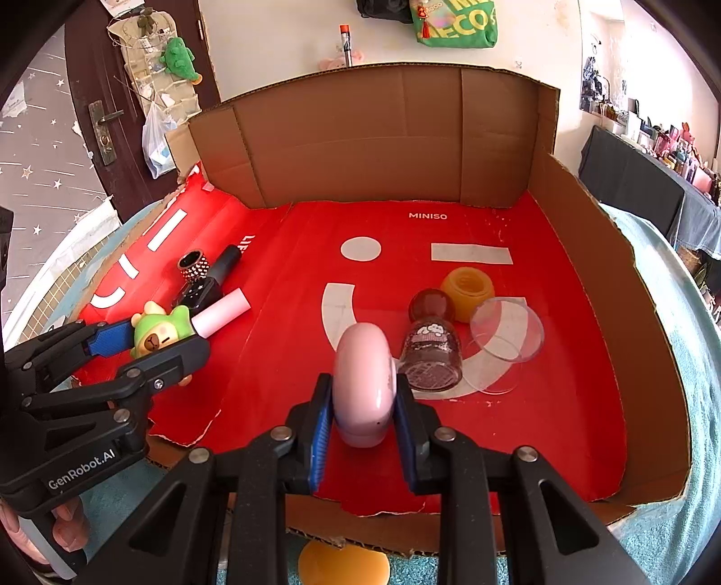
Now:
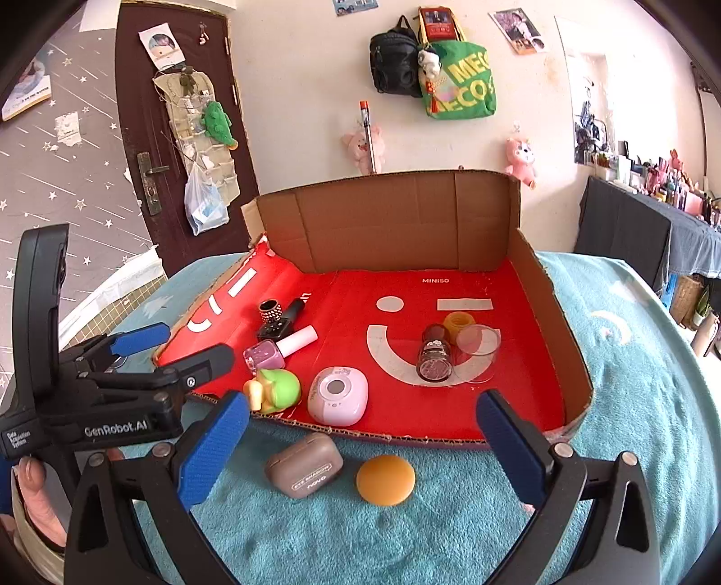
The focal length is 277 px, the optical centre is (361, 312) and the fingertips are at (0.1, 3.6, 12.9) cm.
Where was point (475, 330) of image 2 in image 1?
[493, 303]
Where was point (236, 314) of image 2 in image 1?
[156, 275]
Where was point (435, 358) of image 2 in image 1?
[433, 361]
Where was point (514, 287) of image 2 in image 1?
[543, 235]
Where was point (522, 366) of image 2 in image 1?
[563, 364]
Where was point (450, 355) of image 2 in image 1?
[456, 348]
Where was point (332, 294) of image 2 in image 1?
[280, 238]
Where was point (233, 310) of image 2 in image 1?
[153, 270]
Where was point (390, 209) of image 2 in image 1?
[364, 115]
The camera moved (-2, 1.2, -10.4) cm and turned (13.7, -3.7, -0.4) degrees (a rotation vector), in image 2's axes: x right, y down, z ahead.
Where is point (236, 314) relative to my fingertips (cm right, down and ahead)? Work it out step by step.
Same point in image 1: (156, 275)
Lens distortion: too large to triangulate
Depth by eye ≈ 32.1 cm
Right of the camera ≈ -15.6 cm
Down from the camera ≈ 0.2 cm
From the fingertips = (right, down, depth) - fingertips = (-15.6, 0.2, 32.1) - (0.1, 3.6, 12.9) = (-15.7, -3.4, 19.2) cm
Between the fingers? no
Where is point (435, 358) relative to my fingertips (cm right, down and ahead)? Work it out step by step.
Same point in image 1: (433, 361)
Lens distortion: small
With the camera's turn undone = (433, 361) rotated by (-13.7, 3.7, 0.4) degrees = (458, 436)
Parallax in y = 436 - 358 = 78 px
Pixels from centre = 436 - 312 = 124 px
Depth = (focal length × move down - pixels from centre × move ahead) / parallax = (277 × 1.2 - 124 × (-10.4)) / 78 = (332.4 - (-1289.6)) / 78 = 1622 / 78 = 20.8 cm
Right of the camera ≈ 5.8 cm
Down from the camera ≈ 3.6 cm
From the fingertips = (right, down, depth) - fingertips = (5.8, 3.6, 20.8) - (0.1, 3.6, 12.9) = (5.7, 0.0, 7.9) cm
Between the fingers? no
